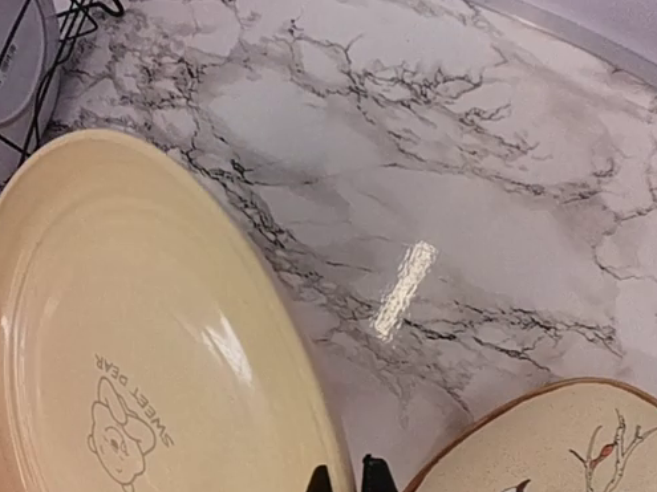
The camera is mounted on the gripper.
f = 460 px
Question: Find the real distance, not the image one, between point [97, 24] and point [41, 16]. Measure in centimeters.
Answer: 8.6

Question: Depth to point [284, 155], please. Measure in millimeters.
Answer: 287

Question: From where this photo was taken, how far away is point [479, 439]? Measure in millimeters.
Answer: 203

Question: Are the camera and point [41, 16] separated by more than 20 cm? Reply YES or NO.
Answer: YES

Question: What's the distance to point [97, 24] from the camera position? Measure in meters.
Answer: 0.362

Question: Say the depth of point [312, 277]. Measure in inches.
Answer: 10.4

